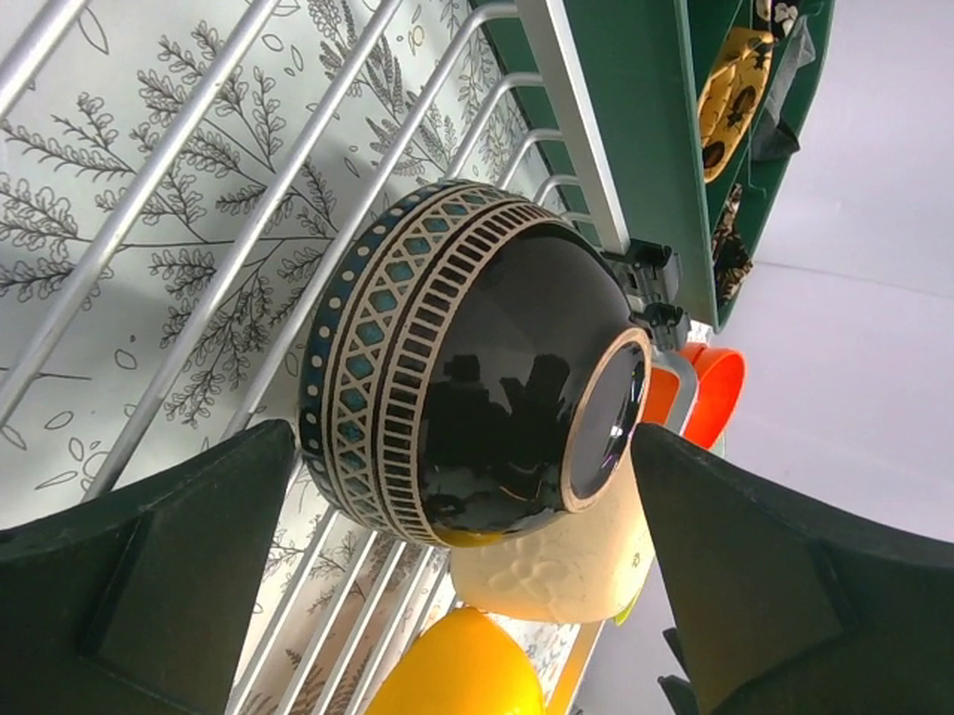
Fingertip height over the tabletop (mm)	77
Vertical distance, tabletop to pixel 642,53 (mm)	69
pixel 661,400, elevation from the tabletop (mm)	76
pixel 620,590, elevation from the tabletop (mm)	107
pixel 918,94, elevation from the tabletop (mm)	144
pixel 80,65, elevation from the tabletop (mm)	0
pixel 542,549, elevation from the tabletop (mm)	79
